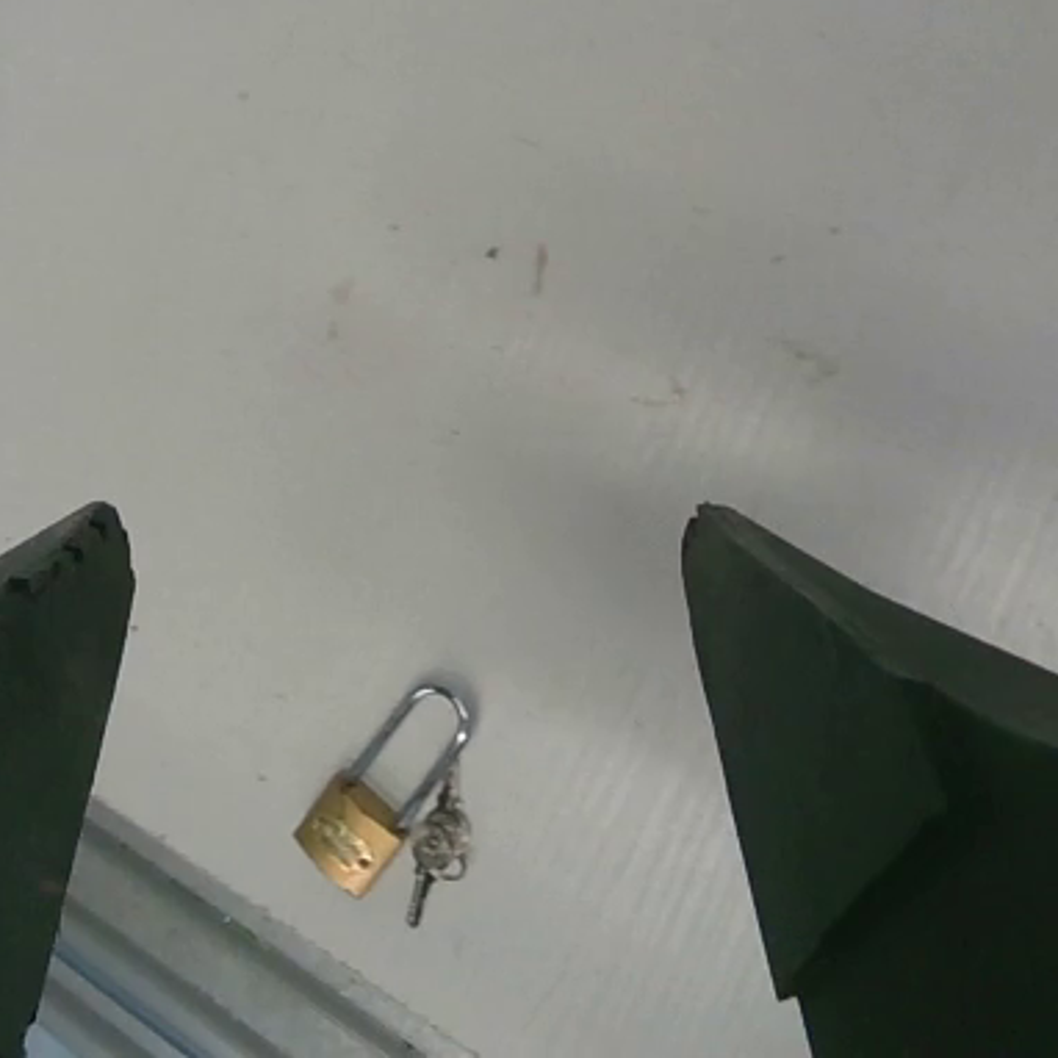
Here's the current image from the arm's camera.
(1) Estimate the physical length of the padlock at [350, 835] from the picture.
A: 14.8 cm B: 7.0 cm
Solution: B
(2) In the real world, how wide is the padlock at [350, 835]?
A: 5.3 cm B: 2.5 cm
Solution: B
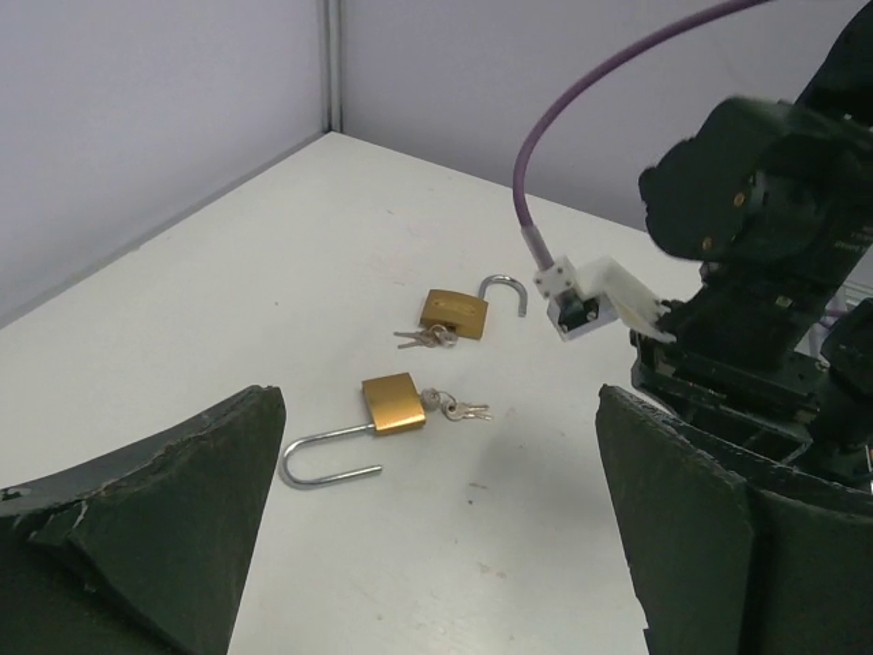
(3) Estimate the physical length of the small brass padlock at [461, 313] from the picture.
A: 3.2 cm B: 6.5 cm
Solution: B
